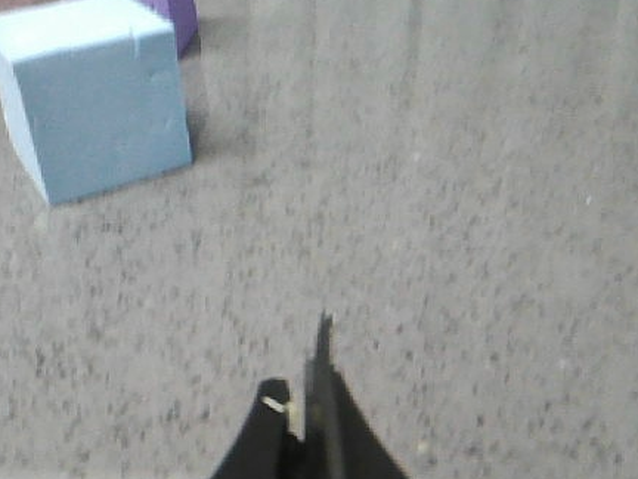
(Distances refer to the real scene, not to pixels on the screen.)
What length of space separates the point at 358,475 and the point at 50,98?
22.3cm

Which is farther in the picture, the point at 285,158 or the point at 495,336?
the point at 285,158

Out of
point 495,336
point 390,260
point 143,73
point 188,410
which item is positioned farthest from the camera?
point 143,73

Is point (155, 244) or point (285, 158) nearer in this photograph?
point (155, 244)

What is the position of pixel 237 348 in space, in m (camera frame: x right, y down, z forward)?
(-0.024, 0.032, 0.215)

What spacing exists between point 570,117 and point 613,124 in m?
0.02

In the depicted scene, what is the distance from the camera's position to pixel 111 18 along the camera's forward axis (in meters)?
0.29

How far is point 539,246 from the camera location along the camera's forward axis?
25.4 cm

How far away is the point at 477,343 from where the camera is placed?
0.21 metres

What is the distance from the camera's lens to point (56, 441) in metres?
0.19

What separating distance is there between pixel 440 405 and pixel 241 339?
0.202 feet

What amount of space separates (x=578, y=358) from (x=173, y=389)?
0.11 metres

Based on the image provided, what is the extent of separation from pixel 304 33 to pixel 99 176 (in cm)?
20.5

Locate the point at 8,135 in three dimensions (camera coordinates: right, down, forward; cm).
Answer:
(-14.8, -5.0, 34.2)

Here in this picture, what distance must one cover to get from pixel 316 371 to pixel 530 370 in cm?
10.7

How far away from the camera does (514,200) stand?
28.0cm

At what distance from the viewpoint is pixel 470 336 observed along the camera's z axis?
0.22 meters

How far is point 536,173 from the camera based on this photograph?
0.969ft

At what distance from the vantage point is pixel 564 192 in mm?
283

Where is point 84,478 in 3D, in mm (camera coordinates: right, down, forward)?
(-58, 59, 179)

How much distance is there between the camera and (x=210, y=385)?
0.20m

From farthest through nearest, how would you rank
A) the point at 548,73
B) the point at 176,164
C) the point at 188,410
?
the point at 548,73 > the point at 176,164 > the point at 188,410

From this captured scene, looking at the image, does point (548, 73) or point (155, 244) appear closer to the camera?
point (155, 244)
